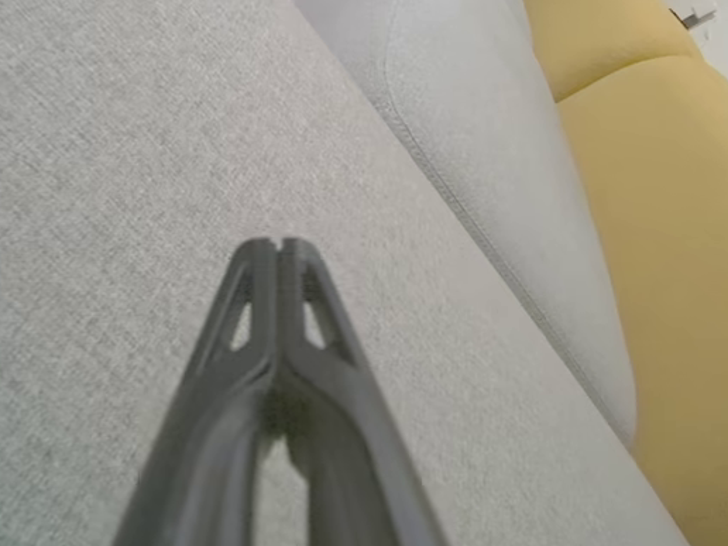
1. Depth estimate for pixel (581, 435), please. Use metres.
0.446 metres
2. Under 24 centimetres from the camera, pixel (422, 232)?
No
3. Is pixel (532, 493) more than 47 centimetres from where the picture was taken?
No
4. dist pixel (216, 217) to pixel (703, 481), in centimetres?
78.8 centimetres
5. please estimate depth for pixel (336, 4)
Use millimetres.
866 millimetres
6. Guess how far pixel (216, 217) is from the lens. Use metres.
0.220 metres
